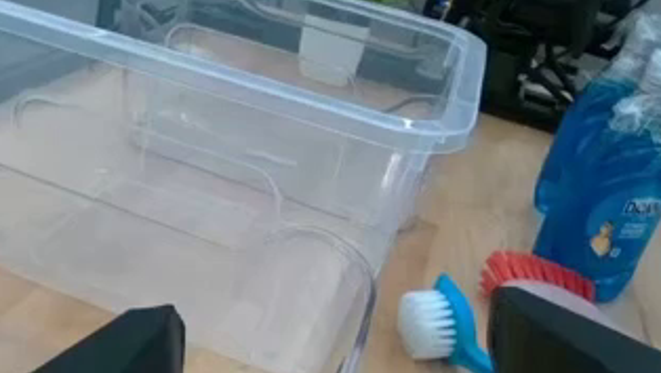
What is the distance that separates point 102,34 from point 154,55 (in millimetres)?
26

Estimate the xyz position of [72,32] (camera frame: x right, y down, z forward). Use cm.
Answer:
(-10.3, -6.1, 26.3)

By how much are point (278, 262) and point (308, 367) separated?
0.062 m

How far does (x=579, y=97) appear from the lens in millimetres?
458

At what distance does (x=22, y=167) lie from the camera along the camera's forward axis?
0.320 m

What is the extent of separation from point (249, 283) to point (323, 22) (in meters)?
0.185

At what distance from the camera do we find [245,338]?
0.332m

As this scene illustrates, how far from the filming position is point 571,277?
1.413 ft

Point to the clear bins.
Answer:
(201, 83)

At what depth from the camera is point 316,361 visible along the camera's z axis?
1.081 ft

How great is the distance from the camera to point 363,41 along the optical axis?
0.420 meters

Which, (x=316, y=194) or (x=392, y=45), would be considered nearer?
(x=316, y=194)

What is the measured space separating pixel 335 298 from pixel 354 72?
172 mm

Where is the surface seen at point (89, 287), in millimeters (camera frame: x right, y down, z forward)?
(-126, 53, 346)

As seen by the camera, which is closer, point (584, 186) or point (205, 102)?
point (205, 102)

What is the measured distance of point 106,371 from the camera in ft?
0.245

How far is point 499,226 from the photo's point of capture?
21.07 inches

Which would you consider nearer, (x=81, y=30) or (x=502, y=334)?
(x=502, y=334)
